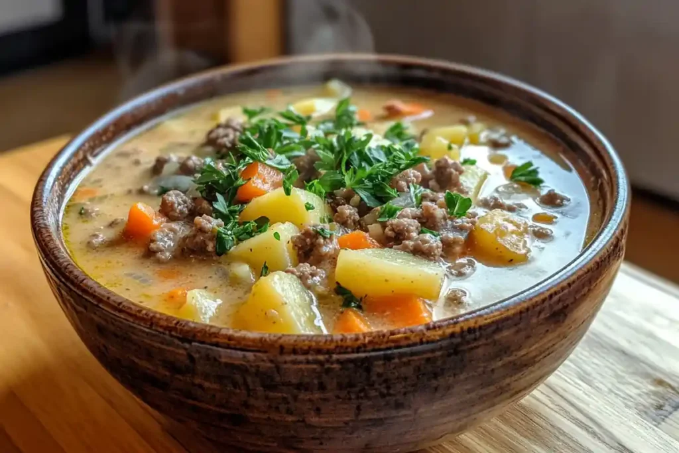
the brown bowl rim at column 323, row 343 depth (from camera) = 0.287 m
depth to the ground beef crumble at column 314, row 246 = 0.352 m
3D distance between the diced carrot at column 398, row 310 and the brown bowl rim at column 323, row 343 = 0.052 m
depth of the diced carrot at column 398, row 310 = 0.335 m
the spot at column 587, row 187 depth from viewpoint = 0.401 m
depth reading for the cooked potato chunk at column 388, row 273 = 0.338 m
